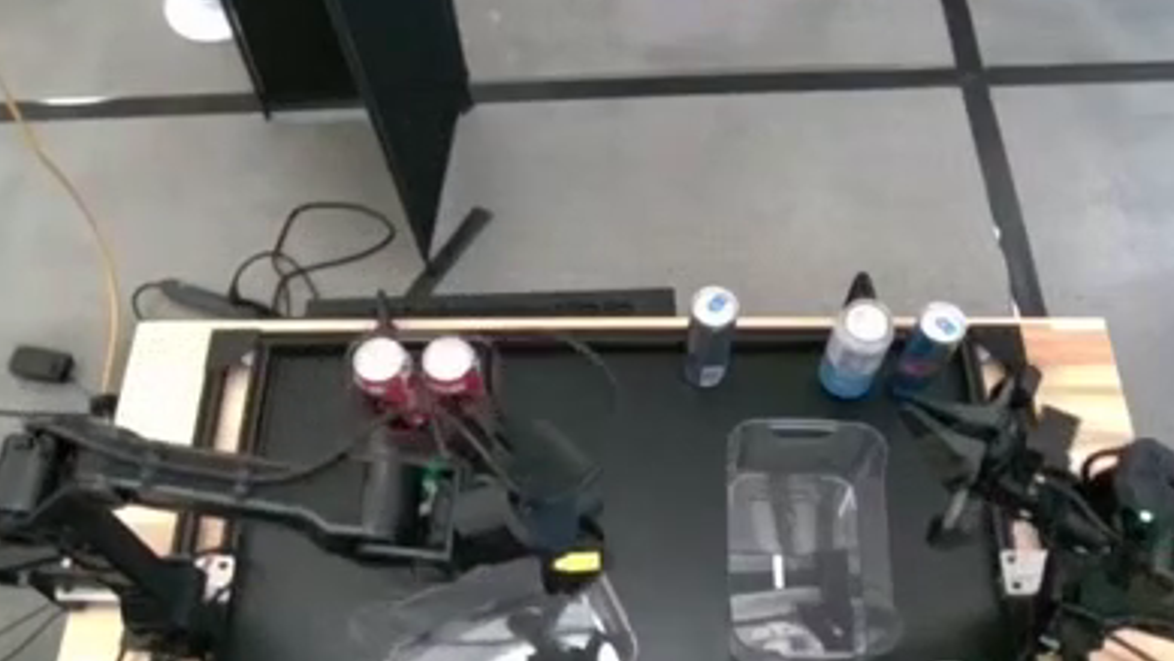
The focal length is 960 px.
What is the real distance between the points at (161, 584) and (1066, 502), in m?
0.799
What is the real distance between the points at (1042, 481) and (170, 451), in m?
0.645
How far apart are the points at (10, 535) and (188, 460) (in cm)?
14.3
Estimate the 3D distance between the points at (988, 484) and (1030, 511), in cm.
4.2
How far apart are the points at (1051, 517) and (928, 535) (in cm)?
10.7
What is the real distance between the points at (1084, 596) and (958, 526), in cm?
22.3
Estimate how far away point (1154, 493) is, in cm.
72.7
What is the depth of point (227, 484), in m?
0.663
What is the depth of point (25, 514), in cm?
67.0
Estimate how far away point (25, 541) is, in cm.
68.5
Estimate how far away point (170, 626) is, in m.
0.897
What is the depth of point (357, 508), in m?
0.675
